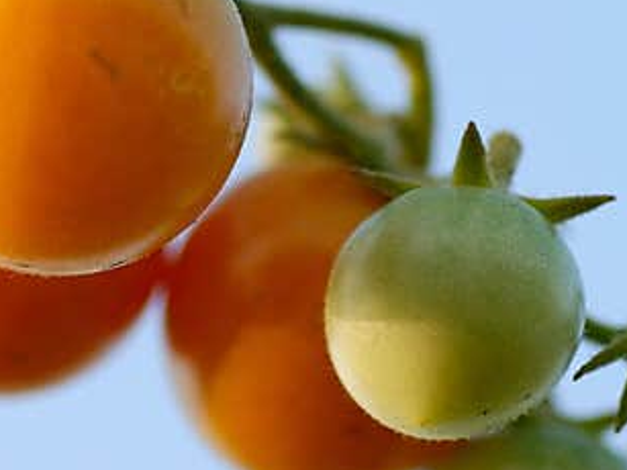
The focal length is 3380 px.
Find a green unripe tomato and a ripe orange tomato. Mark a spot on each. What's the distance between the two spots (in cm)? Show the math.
Green unripe tomato: pixel (452, 311), depth ≈ 21.0 cm
Ripe orange tomato: pixel (56, 82), depth ≈ 21.5 cm
Difference in the image plane ≈ 2.9 cm
Depth difference = 21.5 − 21.0 = 0.5 cm
Distance = √(difference in the image plane² + depth difference²) = √(2.9² + 0.5²) = 2.9 cm
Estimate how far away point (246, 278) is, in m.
0.260
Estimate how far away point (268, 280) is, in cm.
25.9
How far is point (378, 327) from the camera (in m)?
0.214
